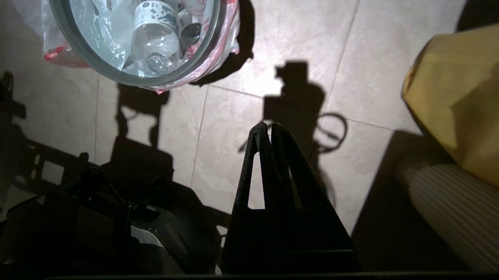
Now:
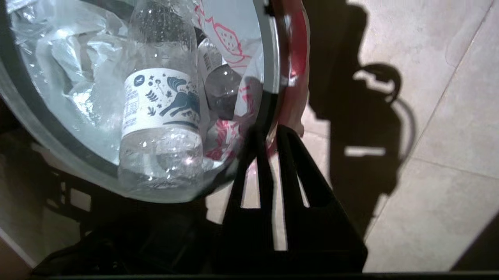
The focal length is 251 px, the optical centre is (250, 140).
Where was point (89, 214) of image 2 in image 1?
[59, 187]
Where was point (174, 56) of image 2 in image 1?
out of view
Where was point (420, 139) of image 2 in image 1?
[329, 98]
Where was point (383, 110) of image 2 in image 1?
[303, 78]
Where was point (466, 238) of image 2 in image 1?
[369, 177]
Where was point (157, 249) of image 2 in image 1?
[130, 189]
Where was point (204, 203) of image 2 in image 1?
[172, 165]
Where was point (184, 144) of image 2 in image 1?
[170, 42]
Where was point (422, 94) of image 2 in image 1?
[326, 66]
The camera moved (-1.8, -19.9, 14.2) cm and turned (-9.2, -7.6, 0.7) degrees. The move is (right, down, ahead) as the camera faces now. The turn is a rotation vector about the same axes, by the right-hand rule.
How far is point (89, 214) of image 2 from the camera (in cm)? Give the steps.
Match in image 1: (59, 187)
Lens distortion: small
Corrected for the turn = (59, 187) rotated by (9.2, 7.6, -0.7) degrees = (110, 146)
Disparity in y = 146 - 214 = -68 px
Pixels from centre = 146 - 140 = 6 px
Depth = (focal length * move down - pixels from centre * move ahead) / disparity = (251 * (-19.9) - 6 * 14.2) / (-68) = (-4994.9 - 85.2) / (-68) = -5080.1 / (-68) = 74.7 cm
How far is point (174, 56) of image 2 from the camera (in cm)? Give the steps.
Match in image 1: out of view, so can't triangulate
Estimated depth ≈ 19.3 cm
